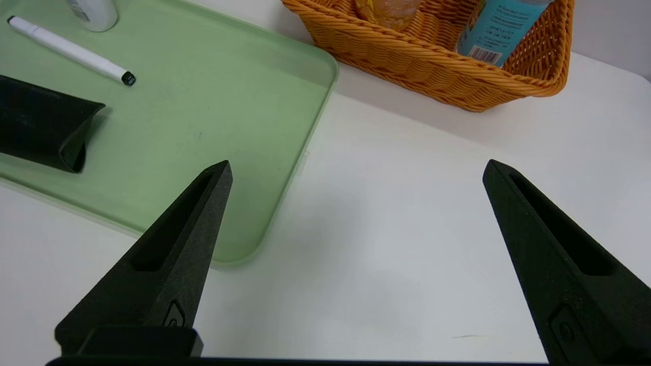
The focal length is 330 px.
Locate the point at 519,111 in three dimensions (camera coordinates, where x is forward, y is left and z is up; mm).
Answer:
(399, -233, 90)

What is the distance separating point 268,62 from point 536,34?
0.309 m

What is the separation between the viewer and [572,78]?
1.419ft

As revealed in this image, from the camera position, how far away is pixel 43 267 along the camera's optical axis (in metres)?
0.274

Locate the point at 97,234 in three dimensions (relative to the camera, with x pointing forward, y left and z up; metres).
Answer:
(0.289, 0.204, -0.043)

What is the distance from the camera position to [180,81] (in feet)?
1.176

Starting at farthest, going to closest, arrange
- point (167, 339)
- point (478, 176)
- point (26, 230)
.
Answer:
point (478, 176) > point (26, 230) > point (167, 339)

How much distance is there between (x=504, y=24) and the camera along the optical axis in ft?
1.043

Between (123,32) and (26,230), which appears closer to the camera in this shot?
(26,230)

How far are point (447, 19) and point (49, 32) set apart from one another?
465mm

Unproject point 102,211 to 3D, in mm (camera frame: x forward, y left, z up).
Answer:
(296, 204, -23)

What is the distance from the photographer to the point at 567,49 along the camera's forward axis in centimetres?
32.4

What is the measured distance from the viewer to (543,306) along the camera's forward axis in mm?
82

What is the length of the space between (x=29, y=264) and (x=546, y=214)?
14.38 inches

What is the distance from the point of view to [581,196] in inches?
14.18

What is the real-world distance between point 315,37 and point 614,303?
0.363 metres

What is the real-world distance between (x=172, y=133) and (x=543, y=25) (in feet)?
1.385

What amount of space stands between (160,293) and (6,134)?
0.323 m

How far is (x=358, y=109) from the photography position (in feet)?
1.223

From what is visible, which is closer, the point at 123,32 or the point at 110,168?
the point at 110,168

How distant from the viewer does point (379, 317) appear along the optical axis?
288mm

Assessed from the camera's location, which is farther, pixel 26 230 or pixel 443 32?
pixel 443 32

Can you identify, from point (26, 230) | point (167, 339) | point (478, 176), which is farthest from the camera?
point (478, 176)
